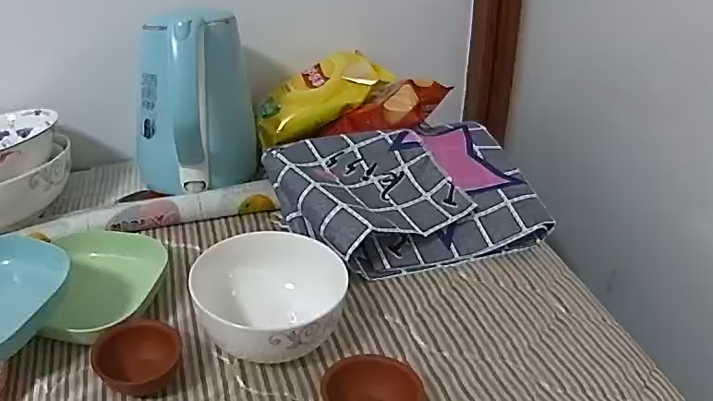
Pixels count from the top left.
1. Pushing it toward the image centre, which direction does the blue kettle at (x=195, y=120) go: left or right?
right
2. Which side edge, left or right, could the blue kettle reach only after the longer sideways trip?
right
